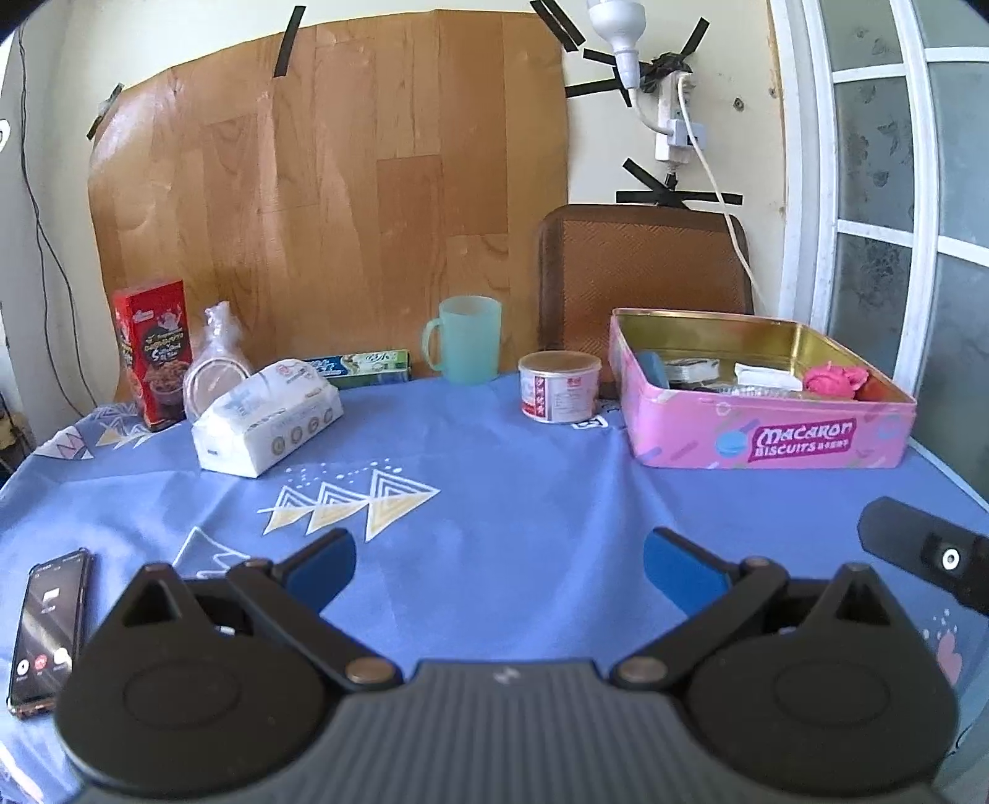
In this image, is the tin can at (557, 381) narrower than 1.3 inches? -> No.
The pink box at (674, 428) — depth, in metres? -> Around 0.363 metres.
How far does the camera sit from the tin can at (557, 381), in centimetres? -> Around 45.1 centimetres.
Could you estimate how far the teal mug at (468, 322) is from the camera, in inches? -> Around 22.2 inches.
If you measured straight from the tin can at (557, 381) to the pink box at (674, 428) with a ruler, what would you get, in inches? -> Around 5.2 inches.
